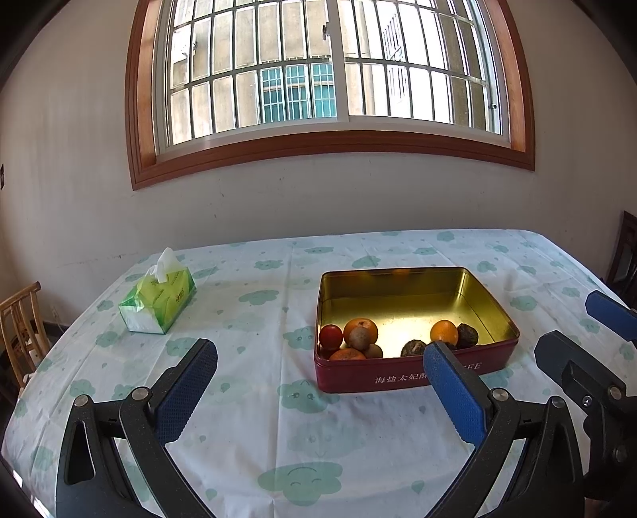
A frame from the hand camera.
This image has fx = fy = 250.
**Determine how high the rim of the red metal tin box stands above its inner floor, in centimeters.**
4.7 cm

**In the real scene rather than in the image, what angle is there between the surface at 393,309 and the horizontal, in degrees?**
2 deg

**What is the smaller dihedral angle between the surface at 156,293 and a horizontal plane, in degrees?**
30 deg

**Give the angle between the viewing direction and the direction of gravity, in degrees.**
65 deg

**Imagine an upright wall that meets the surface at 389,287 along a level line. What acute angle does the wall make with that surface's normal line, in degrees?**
88 deg

